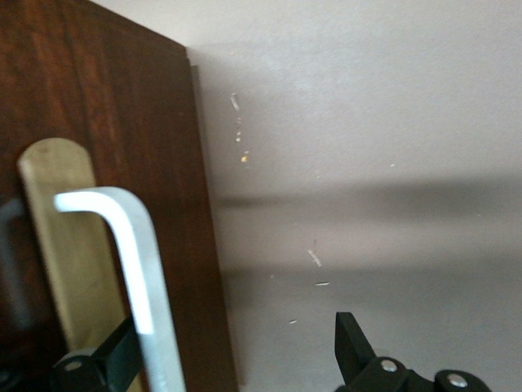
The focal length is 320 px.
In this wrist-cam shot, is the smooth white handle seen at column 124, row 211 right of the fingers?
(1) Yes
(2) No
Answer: 2
